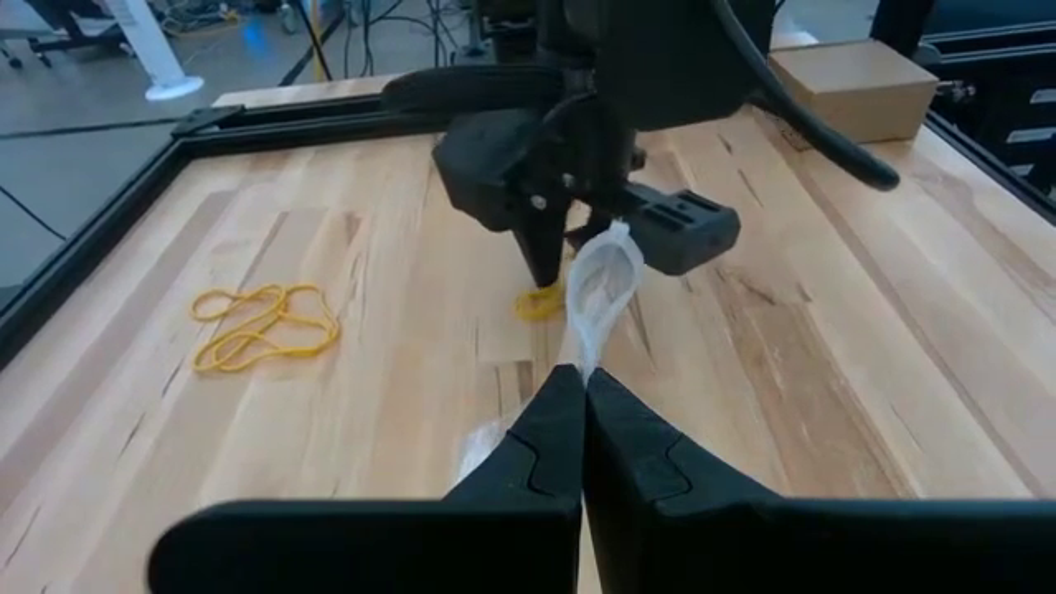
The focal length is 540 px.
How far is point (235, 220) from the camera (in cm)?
46.8
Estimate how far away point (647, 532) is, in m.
0.061
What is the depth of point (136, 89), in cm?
287.1
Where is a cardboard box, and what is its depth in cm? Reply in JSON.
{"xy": [863, 88], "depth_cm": 42.8}
